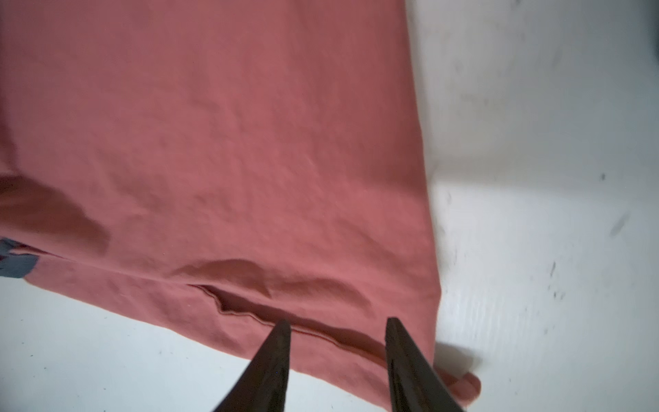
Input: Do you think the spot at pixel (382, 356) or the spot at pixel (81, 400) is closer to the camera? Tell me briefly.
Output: It looks like the spot at pixel (382, 356) is nearer.
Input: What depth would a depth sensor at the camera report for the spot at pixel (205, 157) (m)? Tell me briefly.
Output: Depth: 0.17 metres.
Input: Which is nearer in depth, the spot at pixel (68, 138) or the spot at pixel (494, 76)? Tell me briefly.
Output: The spot at pixel (494, 76) is in front.
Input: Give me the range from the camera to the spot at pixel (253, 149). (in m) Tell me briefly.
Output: Roughly 0.16 metres.
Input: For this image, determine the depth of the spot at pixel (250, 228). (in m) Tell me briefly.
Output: 0.17 metres from the camera.
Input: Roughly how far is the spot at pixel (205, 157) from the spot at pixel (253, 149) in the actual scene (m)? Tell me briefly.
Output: Roughly 0.04 metres.
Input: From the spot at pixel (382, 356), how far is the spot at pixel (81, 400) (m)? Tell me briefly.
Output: Around 0.38 metres, point to point.
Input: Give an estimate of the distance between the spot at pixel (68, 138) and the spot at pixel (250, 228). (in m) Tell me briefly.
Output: It's about 0.17 metres.
